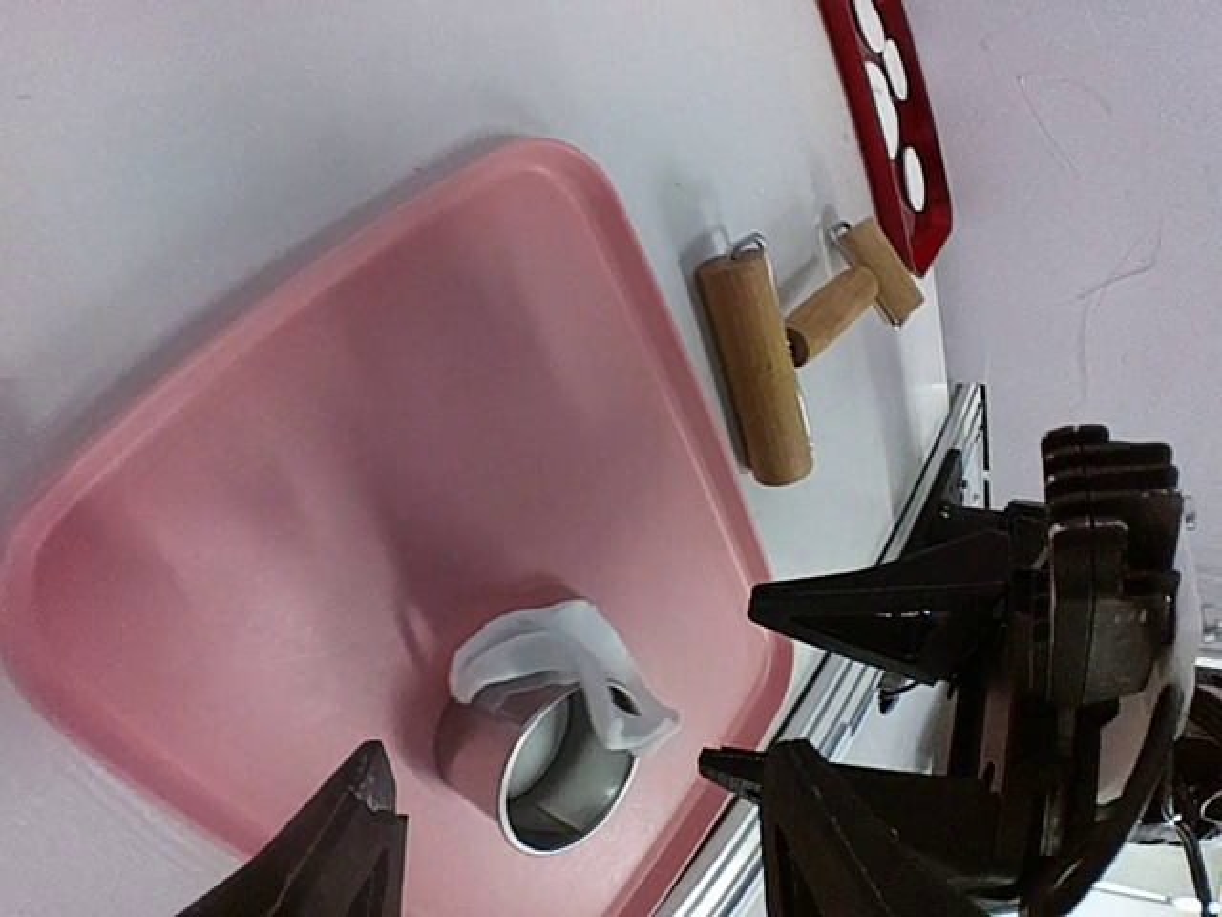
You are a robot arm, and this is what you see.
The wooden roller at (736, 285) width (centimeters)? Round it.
3 centimeters

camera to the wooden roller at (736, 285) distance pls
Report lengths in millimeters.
251 millimeters

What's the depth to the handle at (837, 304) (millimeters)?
308 millimeters

